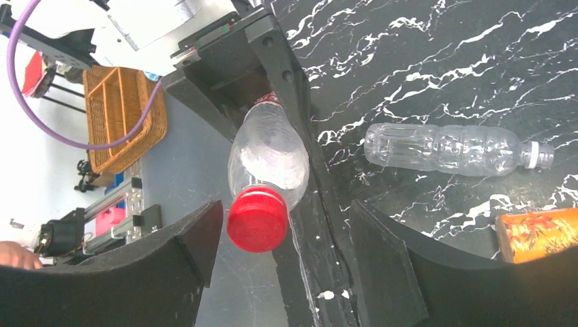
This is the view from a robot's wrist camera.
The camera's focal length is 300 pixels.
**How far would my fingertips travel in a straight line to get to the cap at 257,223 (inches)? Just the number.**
0.7

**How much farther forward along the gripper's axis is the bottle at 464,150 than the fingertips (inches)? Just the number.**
6.1

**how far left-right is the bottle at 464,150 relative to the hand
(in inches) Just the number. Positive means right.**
+8.4

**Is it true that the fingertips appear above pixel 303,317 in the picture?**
yes

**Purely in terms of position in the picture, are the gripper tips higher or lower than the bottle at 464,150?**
lower

